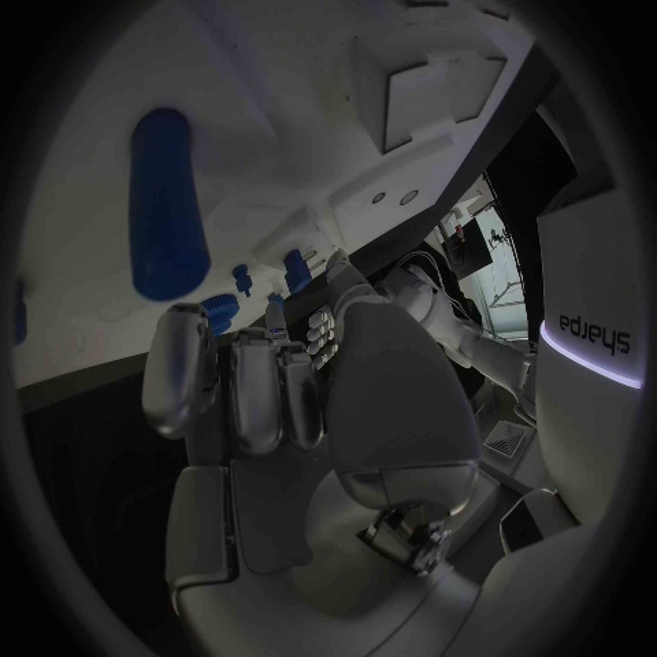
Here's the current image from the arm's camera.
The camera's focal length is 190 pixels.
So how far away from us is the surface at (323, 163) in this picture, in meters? ~0.089 meters
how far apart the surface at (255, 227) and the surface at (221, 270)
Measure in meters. ~0.044 meters
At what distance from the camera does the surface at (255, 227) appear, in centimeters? ~11.1 centimeters
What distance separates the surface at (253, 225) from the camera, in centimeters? ~10.8 centimeters
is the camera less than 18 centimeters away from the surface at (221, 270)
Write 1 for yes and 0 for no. 1
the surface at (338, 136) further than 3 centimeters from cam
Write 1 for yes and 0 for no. 1
